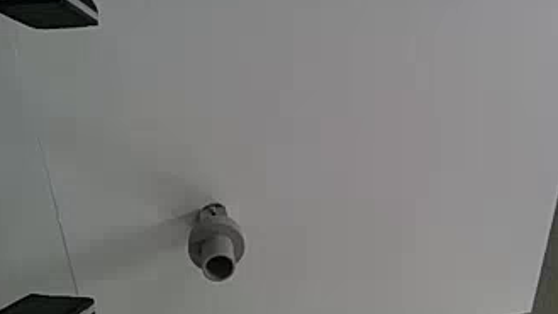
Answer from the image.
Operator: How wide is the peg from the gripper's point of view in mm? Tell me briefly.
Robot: 64 millimetres
